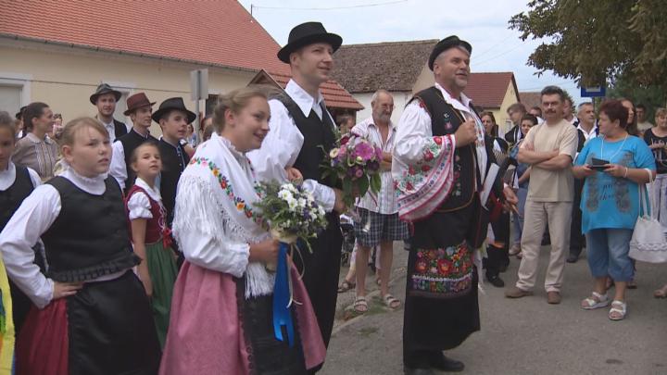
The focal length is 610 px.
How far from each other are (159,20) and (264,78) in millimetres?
5582

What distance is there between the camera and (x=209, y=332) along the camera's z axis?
258 cm

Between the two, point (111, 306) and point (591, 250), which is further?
point (591, 250)

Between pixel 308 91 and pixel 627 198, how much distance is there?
11.5 feet

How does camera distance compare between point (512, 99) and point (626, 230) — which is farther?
point (512, 99)

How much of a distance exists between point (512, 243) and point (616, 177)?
3614 mm

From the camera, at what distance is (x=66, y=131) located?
313cm

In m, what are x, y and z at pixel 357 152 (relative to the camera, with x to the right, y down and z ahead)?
(0.13, -0.19, 3.29)

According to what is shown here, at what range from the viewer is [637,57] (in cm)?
998

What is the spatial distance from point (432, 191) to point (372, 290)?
2.96 meters

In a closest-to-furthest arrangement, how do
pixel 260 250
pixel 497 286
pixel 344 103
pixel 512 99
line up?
pixel 260 250
pixel 497 286
pixel 344 103
pixel 512 99

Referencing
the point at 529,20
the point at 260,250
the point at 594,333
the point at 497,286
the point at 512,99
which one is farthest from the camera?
the point at 512,99

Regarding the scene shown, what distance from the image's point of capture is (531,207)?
6262 mm

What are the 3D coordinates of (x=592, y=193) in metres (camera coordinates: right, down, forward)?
(2.46, 0.05, 5.75)

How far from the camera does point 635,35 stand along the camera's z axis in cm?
1114

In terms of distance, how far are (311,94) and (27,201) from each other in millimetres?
1629

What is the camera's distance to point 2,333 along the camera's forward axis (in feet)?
8.59

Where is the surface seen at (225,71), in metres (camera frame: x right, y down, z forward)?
(-3.71, -3.98, 20.83)

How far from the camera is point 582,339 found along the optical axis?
508cm

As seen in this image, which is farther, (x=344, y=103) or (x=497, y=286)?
(x=344, y=103)

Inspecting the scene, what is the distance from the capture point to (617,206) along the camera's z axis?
5.55 m

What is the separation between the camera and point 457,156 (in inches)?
164

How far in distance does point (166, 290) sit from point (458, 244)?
2065 mm
